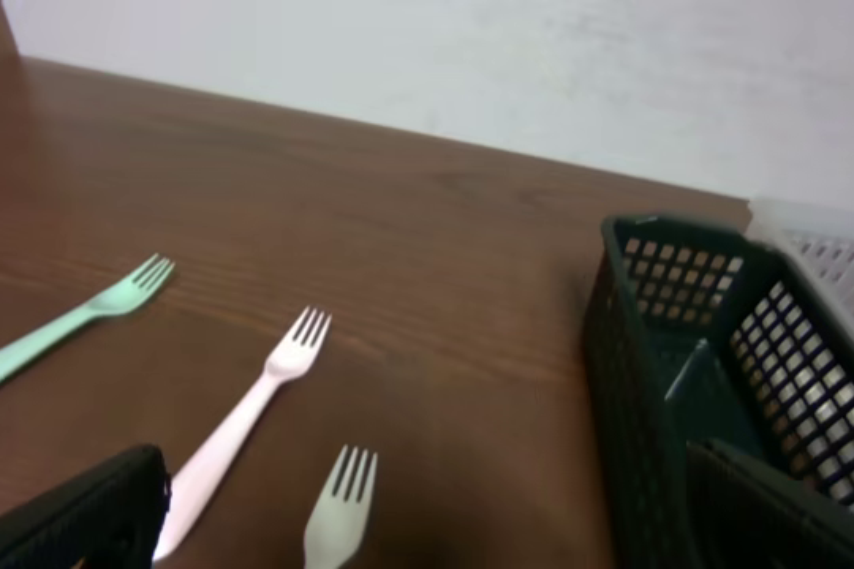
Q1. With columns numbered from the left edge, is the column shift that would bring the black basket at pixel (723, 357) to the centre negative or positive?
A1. negative

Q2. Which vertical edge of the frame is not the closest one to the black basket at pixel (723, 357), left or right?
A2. left

